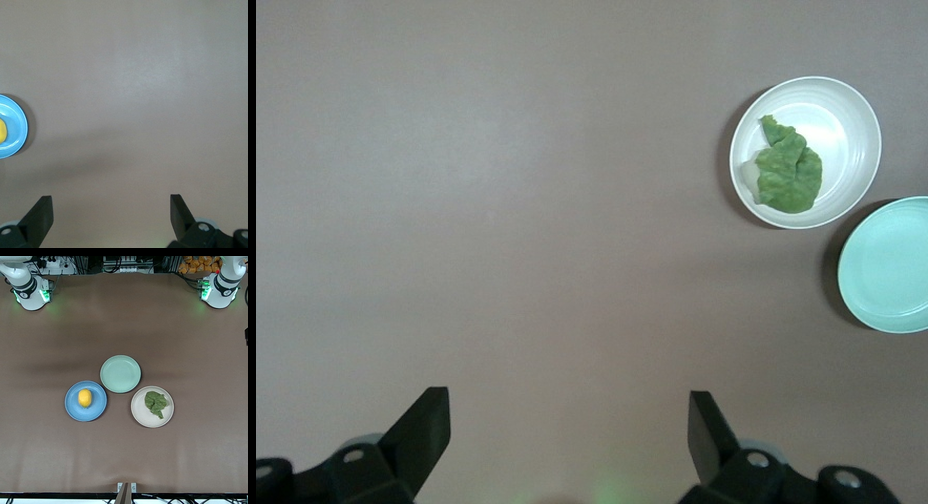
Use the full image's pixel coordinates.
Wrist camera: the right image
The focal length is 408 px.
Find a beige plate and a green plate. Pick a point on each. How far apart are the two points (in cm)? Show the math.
Beige plate: pixel (860, 115), depth ≈ 53.7 cm
Green plate: pixel (891, 267), depth ≈ 58.7 cm
Gap across the image ≈ 21.9 cm
Depth gap = 58.7 − 53.7 = 5.0 cm
Total distance = √(gap across the image² + depth gap²) = √(21.9² + 5.0²) = 22.5 cm
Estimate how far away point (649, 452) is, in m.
0.668
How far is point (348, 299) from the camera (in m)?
0.627
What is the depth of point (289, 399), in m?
0.667
